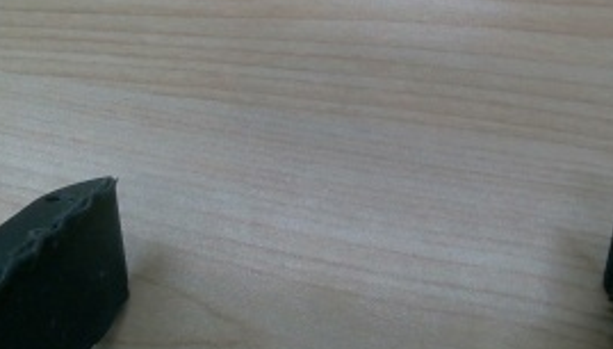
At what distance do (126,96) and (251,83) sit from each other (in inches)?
1.15

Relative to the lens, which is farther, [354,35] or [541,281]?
[354,35]

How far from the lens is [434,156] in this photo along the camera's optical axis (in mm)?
107

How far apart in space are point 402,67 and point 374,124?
0.058ft

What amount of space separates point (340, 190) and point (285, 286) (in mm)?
23

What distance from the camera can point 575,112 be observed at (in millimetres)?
110

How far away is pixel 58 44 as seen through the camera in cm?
12.4

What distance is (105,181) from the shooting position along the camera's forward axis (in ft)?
0.266

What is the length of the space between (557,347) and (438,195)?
0.036 meters

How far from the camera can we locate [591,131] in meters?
0.108

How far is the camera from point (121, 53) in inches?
4.80

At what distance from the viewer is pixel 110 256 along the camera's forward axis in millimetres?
81

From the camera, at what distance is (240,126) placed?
0.367ft

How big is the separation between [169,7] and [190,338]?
0.271 feet

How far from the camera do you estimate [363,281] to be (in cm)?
9.6

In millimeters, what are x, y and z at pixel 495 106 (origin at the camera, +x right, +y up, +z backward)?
(44, 16, -112)

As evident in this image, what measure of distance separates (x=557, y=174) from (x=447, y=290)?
36 millimetres

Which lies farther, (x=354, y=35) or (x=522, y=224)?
(x=354, y=35)

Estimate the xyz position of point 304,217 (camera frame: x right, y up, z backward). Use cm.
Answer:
(0.0, -0.9, -10.2)

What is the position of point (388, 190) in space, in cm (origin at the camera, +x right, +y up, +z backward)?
(1.7, -0.3, -10.4)
